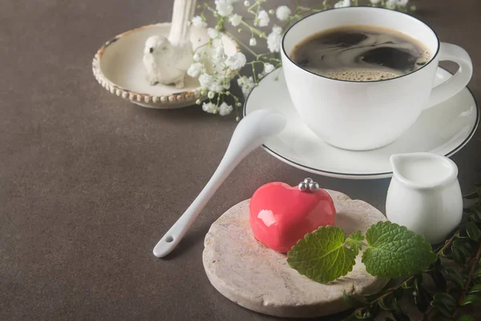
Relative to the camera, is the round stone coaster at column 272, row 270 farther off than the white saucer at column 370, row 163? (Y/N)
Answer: N
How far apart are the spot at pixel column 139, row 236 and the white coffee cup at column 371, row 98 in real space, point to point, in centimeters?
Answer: 16.2 centimeters or so.
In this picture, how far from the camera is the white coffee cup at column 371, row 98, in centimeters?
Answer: Somewhere near 53.4 centimeters.
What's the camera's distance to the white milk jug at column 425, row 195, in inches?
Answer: It's about 19.4 inches away.
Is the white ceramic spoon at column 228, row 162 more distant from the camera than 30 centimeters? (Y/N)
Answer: Y
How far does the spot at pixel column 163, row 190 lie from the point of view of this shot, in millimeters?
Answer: It's roughly 566 millimeters from the lens.
